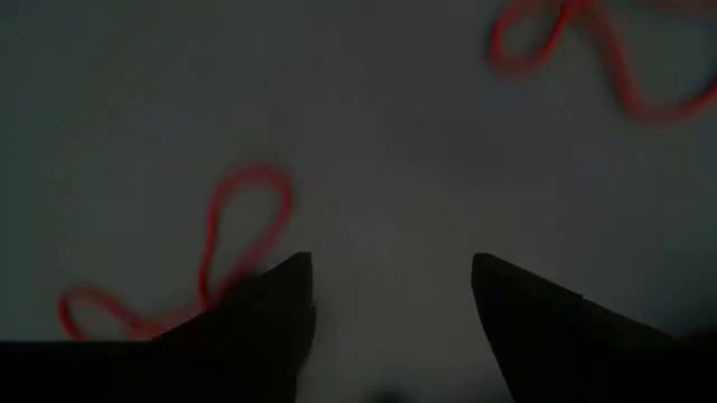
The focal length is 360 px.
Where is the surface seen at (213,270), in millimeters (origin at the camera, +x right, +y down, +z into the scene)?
(-63, 28, 153)

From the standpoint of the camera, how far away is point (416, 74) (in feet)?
0.401

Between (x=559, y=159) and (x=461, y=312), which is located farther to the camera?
(x=461, y=312)

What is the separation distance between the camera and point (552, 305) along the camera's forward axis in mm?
70

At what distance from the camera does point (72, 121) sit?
13.3cm

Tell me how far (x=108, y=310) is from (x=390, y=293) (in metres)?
0.128

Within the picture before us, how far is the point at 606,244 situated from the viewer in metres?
0.141

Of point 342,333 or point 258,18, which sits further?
point 342,333

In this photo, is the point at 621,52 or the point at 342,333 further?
the point at 342,333

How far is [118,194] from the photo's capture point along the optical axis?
14.3 cm

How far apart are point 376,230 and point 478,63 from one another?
7.0cm

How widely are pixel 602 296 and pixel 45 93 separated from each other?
0.749 ft

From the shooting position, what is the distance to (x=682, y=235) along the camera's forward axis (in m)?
0.139

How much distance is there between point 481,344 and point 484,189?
7.3cm

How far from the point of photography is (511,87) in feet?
0.401

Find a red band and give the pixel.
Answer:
(241, 218)

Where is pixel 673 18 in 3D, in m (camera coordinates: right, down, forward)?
(0.098, -0.058, 0.113)

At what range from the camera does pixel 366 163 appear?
13.4cm
